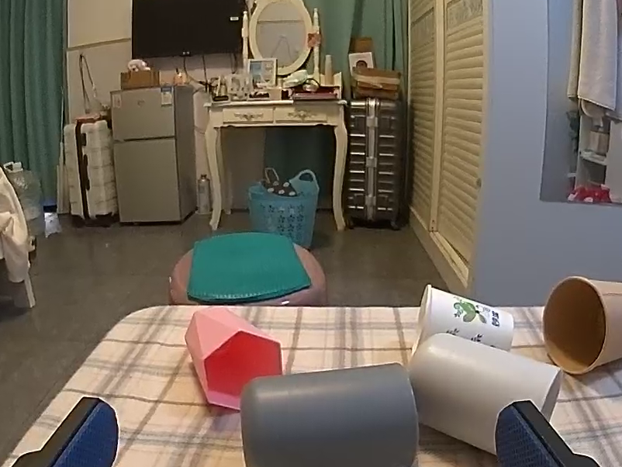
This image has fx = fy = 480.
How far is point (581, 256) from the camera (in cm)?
143.1
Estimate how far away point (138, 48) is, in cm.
265.0
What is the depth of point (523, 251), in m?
1.441
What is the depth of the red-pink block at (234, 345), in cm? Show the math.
True size ≈ 5.6 cm
Endpoints: (198, 376), (257, 328)
Size in pixels = sqrt((257 - 198)^2 + (376 - 328)^2) = 76 px
Depth = focal length * true size / size in pixels = 480 * 5.6 / 76 = 35.4 cm
